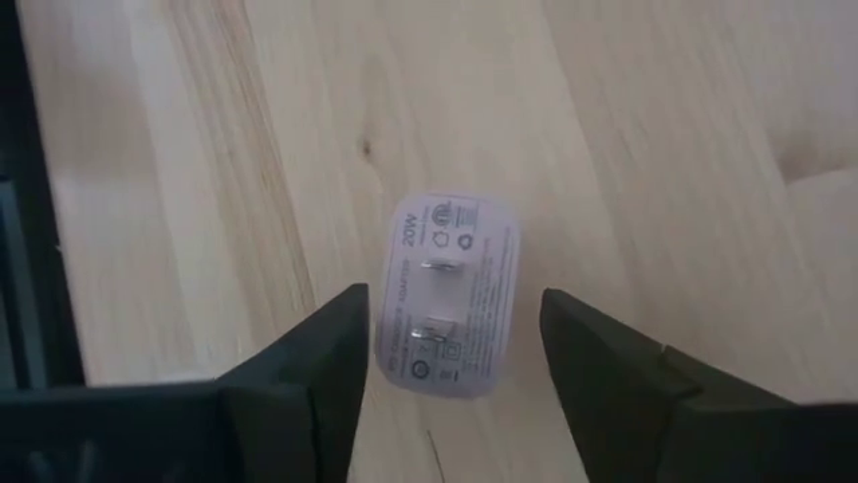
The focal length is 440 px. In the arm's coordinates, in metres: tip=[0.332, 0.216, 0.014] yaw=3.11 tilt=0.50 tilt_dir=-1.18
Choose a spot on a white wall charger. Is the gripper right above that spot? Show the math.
White wall charger: at (448, 315)
Spot straight below the gripper: (469, 315)
Gap right in the image ≈ -0.001 m
Gap up in the image ≈ 0.001 m
Image right, in the arm's axes = (cos(yaw), sin(yaw)) = (cos(3.11), sin(3.11)) = (-1.000, 0.032)
Image up, in the arm's axes = (-sin(yaw), cos(yaw)) = (-0.032, -1.000)
Move = gap right × image right + gap up × image up = -0.001 × (-1.000, 0.032) + 0.001 × (-0.032, -1.000) = (0.001, -0.001) m
Goal = tip + move = (0.332, 0.216) + (0.001, -0.001) = (0.333, 0.215) m
Distance to move = √(0.001² + (-0.001)²) = 0.001 m
Lined up (within 0.02 m)? 0.001 < 0.02, so yes
